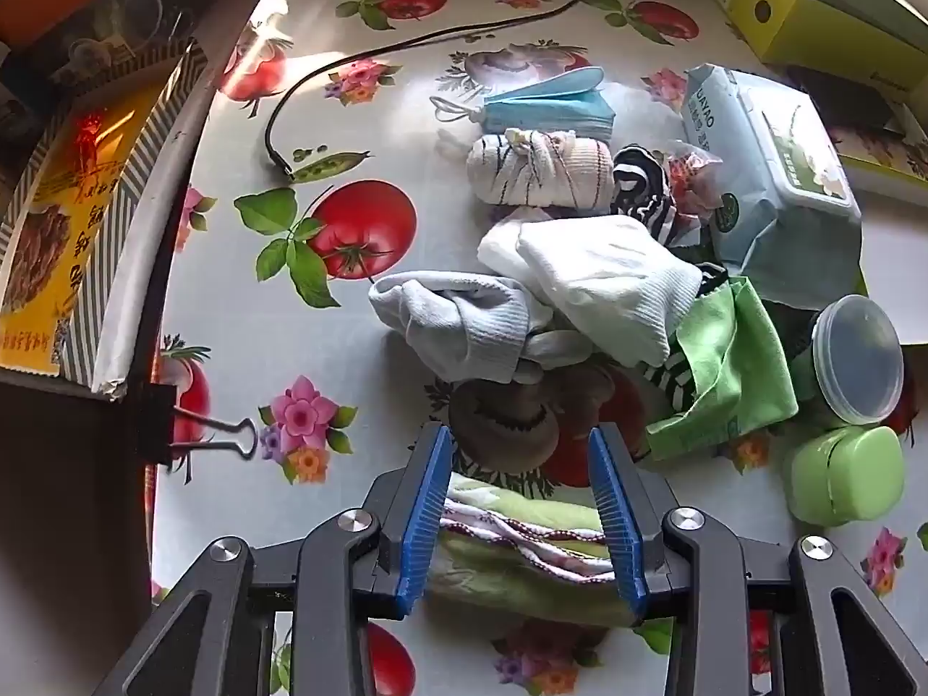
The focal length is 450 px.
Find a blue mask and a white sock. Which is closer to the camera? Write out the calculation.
Blue mask: pixel (564, 102), depth ≈ 25.9 cm
White sock: pixel (600, 269), depth ≈ 18.3 cm
Compare the depths: 18.3 < 25.9
Answer: white sock
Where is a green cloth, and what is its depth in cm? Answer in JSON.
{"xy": [729, 341], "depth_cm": 20.8}
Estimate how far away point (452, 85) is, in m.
0.291
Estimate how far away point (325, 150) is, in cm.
26.7
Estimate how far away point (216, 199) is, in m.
0.246
